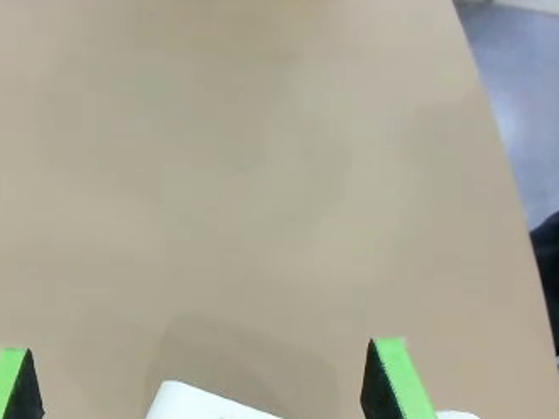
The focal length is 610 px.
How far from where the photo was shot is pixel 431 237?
0.532 meters

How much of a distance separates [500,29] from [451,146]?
5.839 feet

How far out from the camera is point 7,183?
0.491 m

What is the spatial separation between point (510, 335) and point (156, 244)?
30.8cm

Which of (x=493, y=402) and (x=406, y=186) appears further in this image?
(x=406, y=186)

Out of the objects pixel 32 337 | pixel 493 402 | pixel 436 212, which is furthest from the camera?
pixel 436 212

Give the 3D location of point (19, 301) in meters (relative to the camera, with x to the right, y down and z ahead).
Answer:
(-0.198, 0.073, 0.442)

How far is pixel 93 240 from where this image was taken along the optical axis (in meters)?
0.479

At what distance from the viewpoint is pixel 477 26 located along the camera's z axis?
211.3 centimetres

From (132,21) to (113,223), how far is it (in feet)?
0.790

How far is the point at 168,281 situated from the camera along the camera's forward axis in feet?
1.550

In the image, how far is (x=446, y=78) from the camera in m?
0.636

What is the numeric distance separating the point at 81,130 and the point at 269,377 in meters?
0.272

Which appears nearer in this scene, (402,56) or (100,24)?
(100,24)

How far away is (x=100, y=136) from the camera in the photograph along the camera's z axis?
1.740 ft

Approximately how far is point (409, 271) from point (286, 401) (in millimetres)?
154

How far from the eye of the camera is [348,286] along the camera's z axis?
49.5 centimetres

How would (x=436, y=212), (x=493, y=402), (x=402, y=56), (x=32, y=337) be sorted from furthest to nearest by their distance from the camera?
(x=402, y=56)
(x=436, y=212)
(x=493, y=402)
(x=32, y=337)

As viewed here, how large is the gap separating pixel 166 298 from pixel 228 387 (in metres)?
0.085

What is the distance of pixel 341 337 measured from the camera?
473 mm

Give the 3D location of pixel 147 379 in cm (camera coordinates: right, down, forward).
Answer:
(-9.3, 12.4, 43.0)

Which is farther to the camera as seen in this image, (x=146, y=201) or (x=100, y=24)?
(x=100, y=24)

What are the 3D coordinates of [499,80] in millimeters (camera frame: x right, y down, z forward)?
(757, -429, 1987)
